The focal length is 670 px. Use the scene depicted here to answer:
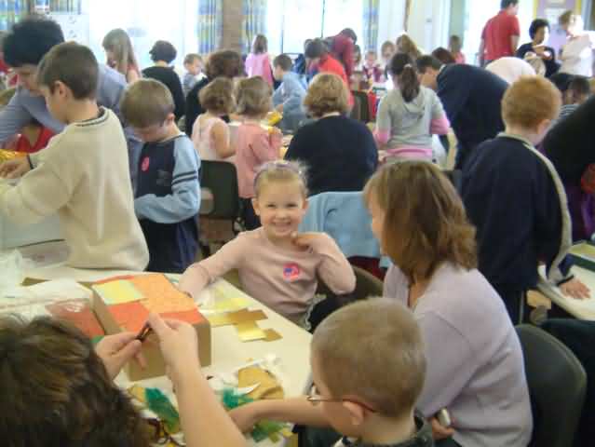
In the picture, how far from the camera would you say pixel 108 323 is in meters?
1.62

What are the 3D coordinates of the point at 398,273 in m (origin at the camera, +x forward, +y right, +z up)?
(1.86, 0.28, -0.14)

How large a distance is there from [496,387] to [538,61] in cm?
620

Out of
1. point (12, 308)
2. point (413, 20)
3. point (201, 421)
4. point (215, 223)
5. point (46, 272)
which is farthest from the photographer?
point (413, 20)

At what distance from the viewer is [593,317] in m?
2.10

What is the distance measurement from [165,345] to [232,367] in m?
0.24

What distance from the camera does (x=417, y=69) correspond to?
5184mm

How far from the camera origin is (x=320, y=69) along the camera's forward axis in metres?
6.96

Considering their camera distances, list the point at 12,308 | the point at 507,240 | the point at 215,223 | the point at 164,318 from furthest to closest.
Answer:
1. the point at 215,223
2. the point at 507,240
3. the point at 12,308
4. the point at 164,318

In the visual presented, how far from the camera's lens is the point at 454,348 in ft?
5.03

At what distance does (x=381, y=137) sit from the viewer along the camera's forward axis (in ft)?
15.6

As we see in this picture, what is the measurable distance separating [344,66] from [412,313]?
7.05m

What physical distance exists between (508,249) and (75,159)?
163cm

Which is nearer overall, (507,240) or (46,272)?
(46,272)

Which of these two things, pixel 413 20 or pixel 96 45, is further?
pixel 413 20

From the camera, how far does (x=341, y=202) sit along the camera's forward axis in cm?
277

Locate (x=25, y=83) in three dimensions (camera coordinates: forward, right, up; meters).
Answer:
(2.79, -1.14, 0.59)

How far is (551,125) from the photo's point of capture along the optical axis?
2.91m

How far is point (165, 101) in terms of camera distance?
110 inches

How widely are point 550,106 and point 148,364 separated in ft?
6.38

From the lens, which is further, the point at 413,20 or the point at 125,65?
the point at 413,20

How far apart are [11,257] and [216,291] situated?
656 mm

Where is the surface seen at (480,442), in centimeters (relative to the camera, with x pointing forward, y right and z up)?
(157, 43, -52)
